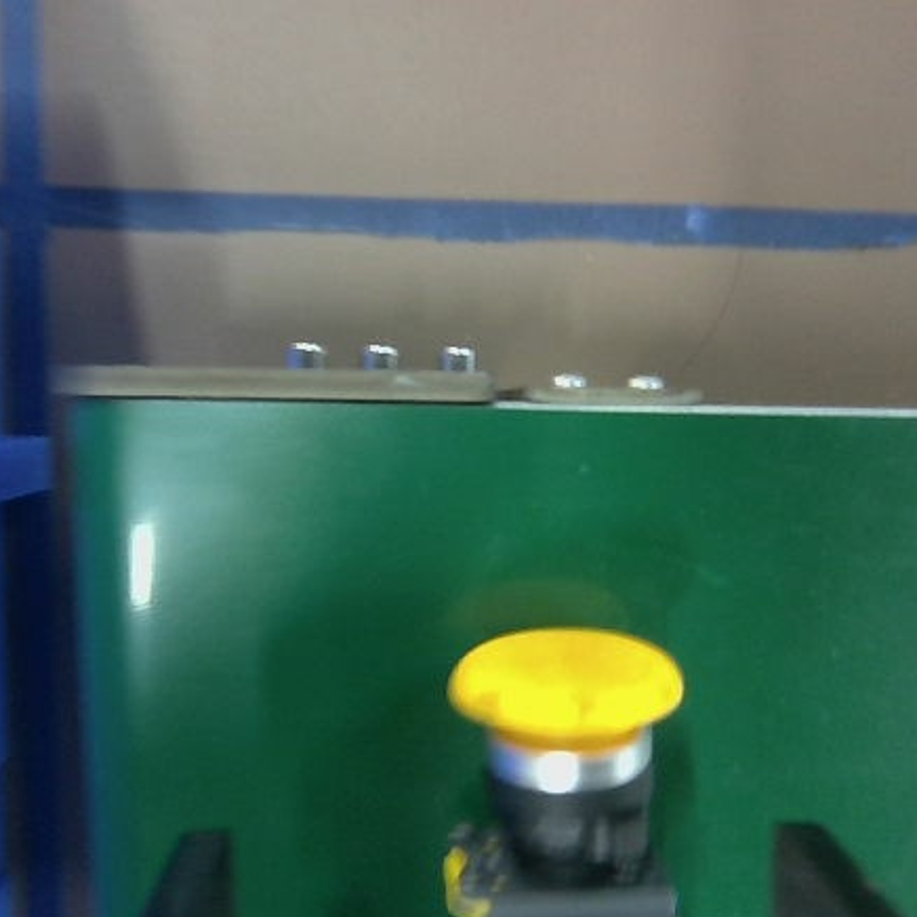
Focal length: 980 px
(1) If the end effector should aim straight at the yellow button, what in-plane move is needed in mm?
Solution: 10 mm right and 26 mm up should do it.
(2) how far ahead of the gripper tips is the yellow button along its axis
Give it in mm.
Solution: About 9 mm along the axis.
